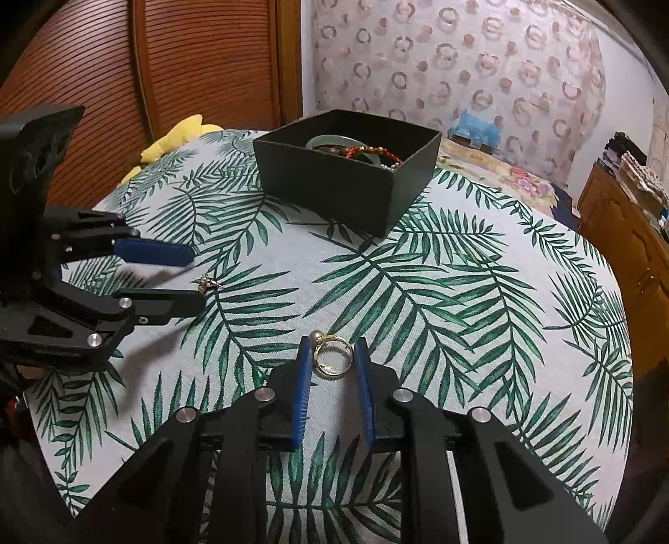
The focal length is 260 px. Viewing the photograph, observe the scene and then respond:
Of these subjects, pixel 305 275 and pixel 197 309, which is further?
pixel 305 275

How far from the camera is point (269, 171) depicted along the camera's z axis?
0.663ft

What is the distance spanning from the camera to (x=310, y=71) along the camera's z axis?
1.69 metres

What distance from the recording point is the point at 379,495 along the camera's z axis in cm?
8.5

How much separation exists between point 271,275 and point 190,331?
0.211 ft

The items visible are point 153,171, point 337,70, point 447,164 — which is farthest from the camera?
point 337,70

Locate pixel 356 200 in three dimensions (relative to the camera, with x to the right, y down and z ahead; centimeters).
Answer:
(1.7, -5.7, 17.3)

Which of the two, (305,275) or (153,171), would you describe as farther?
(153,171)

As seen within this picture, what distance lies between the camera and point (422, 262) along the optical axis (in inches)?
6.77

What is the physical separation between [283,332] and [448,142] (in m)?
1.35

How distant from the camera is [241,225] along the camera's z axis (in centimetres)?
20.1

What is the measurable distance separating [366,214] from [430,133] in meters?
0.13

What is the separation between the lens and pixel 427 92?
1.43 m

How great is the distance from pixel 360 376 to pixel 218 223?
0.18 metres

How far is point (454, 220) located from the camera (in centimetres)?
20.4

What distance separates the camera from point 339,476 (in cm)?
9.2

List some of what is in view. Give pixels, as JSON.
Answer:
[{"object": "gold pearl ring", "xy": [333, 356]}]

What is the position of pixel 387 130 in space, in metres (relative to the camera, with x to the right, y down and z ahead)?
(0.057, -0.160, 0.234)
